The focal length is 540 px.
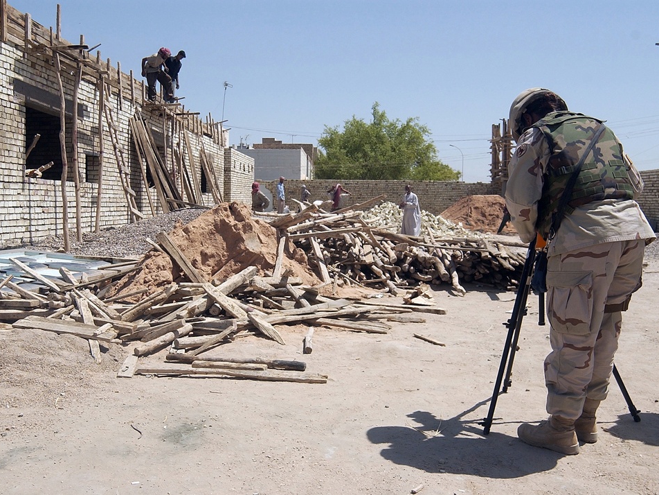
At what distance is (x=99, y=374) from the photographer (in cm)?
439

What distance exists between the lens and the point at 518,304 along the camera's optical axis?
3398mm

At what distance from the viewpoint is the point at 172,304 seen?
6201mm

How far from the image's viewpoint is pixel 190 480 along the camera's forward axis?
8.84 feet

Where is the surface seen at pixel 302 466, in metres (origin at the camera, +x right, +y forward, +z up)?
(-0.14, 2.89, -1.18)

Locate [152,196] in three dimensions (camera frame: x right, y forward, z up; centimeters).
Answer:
(-582, 1761, 168)

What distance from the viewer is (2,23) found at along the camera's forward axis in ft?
34.1

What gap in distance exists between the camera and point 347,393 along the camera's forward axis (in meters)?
4.19

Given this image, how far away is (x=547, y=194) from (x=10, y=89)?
1117cm

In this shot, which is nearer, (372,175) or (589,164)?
(589,164)

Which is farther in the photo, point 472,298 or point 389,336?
point 472,298

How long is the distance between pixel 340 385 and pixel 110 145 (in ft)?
42.2

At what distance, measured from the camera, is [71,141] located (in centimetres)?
1298

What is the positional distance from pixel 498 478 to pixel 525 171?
166 cm

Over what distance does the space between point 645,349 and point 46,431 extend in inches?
218

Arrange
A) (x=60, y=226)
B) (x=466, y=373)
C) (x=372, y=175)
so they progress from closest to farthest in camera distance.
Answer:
(x=466, y=373) < (x=60, y=226) < (x=372, y=175)

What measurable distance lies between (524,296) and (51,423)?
10.3ft

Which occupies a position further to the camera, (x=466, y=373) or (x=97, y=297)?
(x=97, y=297)

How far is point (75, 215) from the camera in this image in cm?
1291

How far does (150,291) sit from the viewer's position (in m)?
6.85

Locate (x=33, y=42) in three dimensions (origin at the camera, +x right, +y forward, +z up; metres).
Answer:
(-6.17, 11.12, 4.26)

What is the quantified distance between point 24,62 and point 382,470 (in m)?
11.7

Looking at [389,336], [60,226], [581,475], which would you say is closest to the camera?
[581,475]
